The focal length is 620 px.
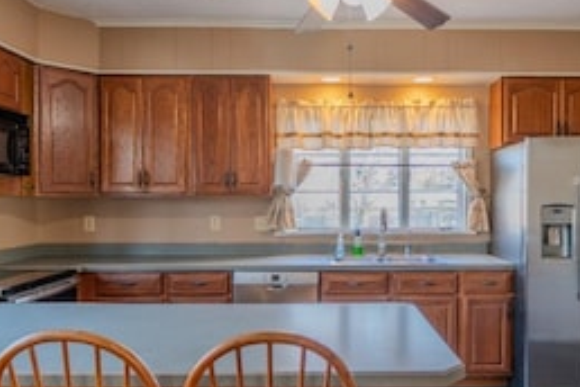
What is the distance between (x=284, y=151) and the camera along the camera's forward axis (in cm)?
483

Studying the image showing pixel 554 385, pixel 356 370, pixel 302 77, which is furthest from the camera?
pixel 302 77

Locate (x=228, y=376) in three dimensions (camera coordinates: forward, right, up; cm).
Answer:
(161, -16, -48)

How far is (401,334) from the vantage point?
2024mm

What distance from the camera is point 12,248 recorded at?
435 cm

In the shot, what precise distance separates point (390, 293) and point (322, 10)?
2.19m

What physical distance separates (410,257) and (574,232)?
1.18 metres

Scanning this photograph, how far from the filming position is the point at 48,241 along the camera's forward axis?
15.6 ft

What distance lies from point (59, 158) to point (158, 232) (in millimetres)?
923

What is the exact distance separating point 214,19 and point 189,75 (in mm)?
437

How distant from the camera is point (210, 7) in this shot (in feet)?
13.8

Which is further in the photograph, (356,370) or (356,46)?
(356,46)

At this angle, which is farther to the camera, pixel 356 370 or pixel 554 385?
pixel 554 385

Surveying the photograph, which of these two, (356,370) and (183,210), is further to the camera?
(183,210)

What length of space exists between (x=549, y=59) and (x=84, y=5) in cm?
324

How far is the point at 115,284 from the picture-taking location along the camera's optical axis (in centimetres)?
424

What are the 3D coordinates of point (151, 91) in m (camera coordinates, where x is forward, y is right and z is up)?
(4.56, -0.98, 0.73)

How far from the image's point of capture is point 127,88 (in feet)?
15.0

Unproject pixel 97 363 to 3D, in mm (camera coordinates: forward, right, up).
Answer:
(1429, -431, -388)

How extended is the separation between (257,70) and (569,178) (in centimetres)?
230

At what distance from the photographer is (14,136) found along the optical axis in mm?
3923

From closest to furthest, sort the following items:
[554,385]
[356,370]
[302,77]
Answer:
1. [356,370]
2. [554,385]
3. [302,77]

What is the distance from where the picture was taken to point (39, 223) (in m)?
4.70
